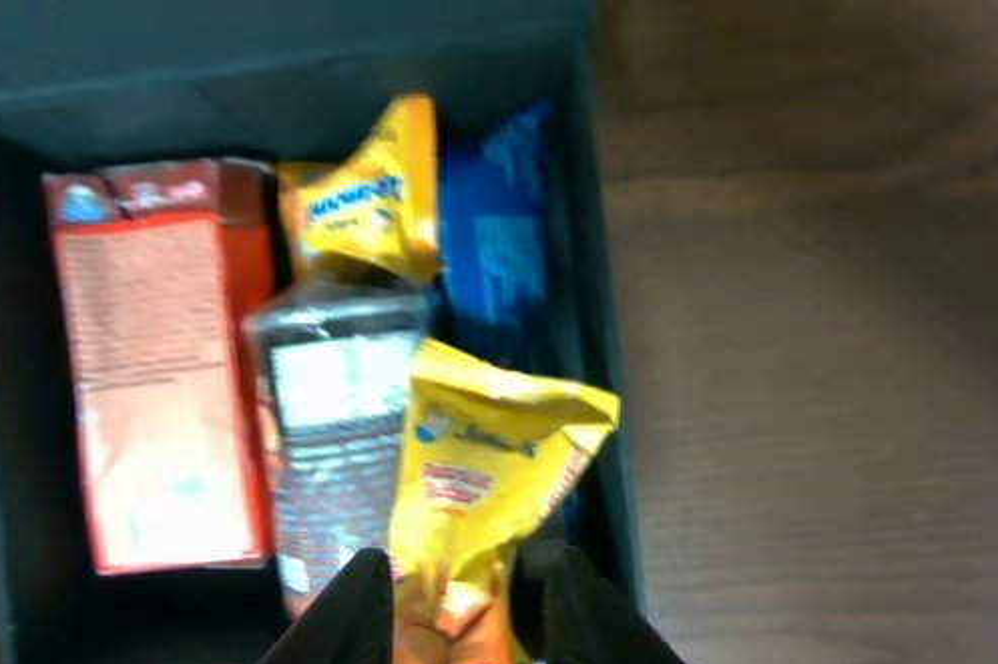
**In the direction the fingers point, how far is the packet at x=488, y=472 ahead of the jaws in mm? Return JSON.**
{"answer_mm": 81}

